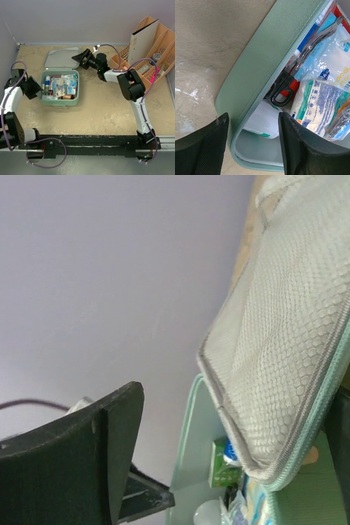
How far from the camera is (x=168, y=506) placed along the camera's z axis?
1.224 feet

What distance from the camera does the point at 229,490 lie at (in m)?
0.388

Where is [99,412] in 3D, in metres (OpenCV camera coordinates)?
(-0.023, 0.020, 0.109)

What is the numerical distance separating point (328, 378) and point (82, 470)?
0.087 meters

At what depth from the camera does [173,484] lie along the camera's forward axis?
40.1cm

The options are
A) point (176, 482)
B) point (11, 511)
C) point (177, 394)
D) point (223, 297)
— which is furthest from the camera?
point (177, 394)

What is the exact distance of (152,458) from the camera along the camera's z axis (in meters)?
0.711

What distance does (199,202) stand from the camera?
1.917 feet

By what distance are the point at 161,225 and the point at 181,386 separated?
1.012ft

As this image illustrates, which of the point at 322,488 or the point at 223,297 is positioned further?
the point at 223,297

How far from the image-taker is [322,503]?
0.148 meters

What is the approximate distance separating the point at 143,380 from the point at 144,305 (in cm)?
15.1

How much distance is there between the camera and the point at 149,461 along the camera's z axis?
0.711m

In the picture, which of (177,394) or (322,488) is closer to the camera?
(322,488)

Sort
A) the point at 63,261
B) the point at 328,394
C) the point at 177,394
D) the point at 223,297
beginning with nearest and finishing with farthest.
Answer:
the point at 328,394 < the point at 63,261 < the point at 223,297 < the point at 177,394

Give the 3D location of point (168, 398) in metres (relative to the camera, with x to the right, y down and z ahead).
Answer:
(-0.010, 0.100, 0.678)

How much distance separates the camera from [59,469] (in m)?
0.085

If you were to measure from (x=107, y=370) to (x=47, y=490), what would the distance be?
1.908ft

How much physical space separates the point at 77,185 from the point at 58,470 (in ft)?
1.906

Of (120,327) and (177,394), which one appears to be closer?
(120,327)

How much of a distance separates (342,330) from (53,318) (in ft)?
1.897

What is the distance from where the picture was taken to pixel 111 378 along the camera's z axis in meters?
0.657

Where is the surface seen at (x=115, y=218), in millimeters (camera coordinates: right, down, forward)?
(-99, -225, 582)
